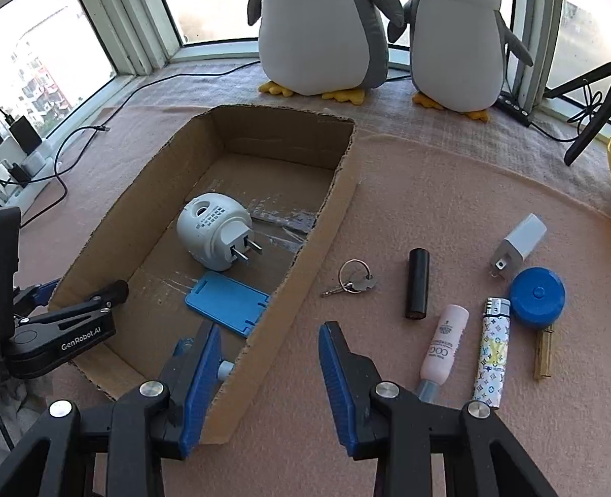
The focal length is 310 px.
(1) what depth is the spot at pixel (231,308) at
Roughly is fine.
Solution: 22cm
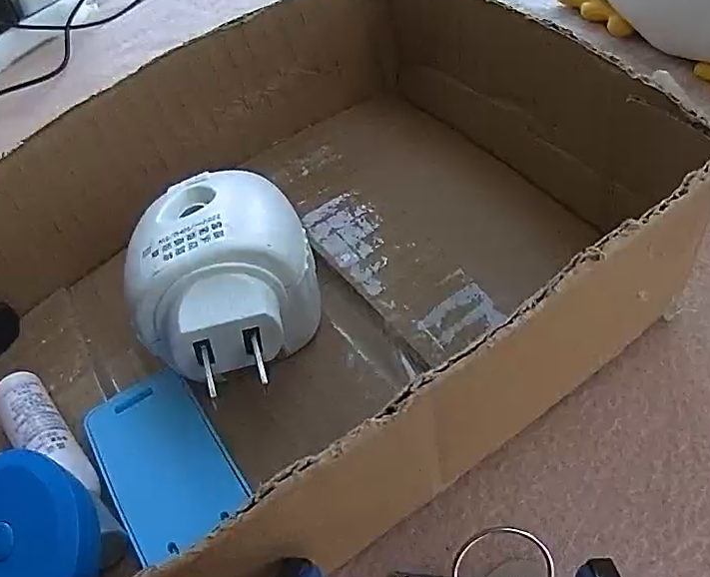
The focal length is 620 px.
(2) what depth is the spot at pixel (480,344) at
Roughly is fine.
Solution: 11cm
